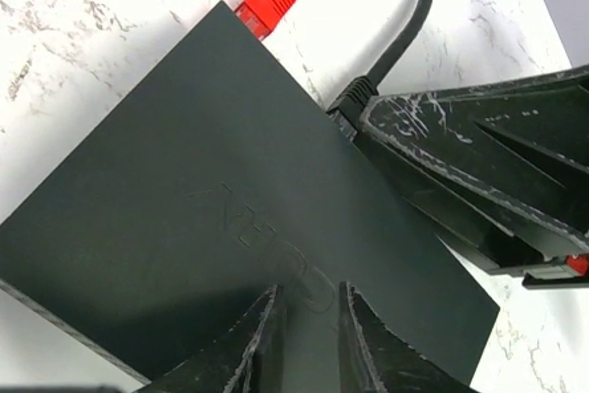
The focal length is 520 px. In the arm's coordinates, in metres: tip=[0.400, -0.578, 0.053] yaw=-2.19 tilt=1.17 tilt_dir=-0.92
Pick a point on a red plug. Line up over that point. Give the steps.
Red plug: at (269, 3)
Where the gripper would land: (290, 300)
Offset right in the picture ≈ -0.007 m
Offset up in the picture ≈ 0.099 m
Picture right, in the arm's axes = (cos(yaw), sin(yaw)) = (cos(-2.19), sin(-2.19)) = (-0.580, -0.814)
Picture up, in the arm's axes = (-sin(yaw), cos(yaw)) = (0.814, -0.580)
Move = offset right × picture right + offset up × picture up = -0.007 × (-0.580, -0.814) + 0.099 × (0.814, -0.580) = (0.085, -0.052) m
New position = tip + move = (0.400, -0.578) + (0.085, -0.052) = (0.485, -0.630) m
Length of the move = √(0.085² + (-0.052)²) = 0.100 m
Lined up before moving (within 0.02 m)? 0.100 ≥ 0.02, so no
